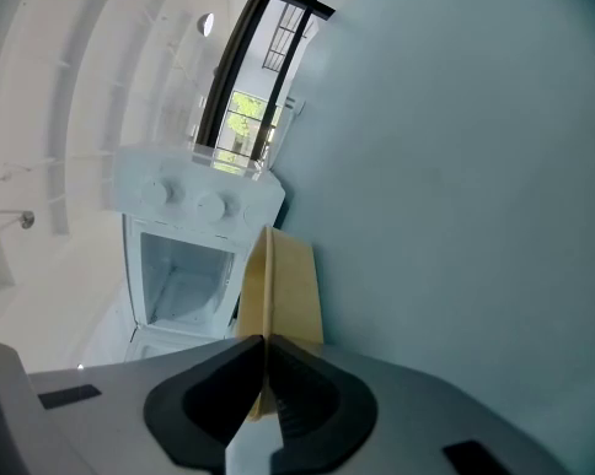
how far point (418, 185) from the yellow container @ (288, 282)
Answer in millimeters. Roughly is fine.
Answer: 103 millimeters
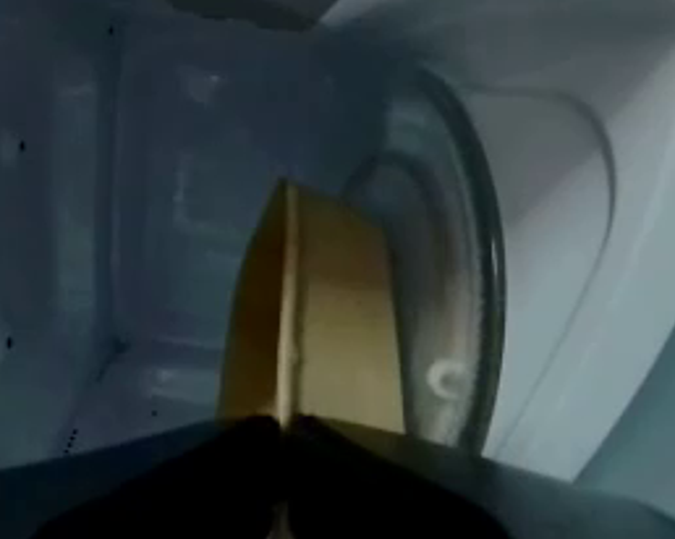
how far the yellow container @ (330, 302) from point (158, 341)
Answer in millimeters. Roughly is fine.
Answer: 275 millimeters
